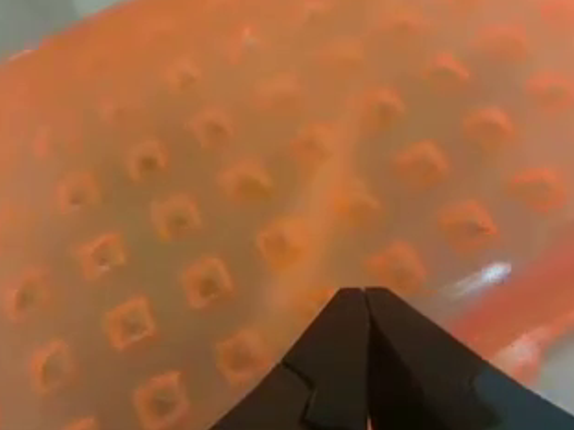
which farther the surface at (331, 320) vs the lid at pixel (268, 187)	lid at pixel (268, 187)
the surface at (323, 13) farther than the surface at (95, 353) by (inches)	1
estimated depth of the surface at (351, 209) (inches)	5
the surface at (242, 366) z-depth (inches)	5
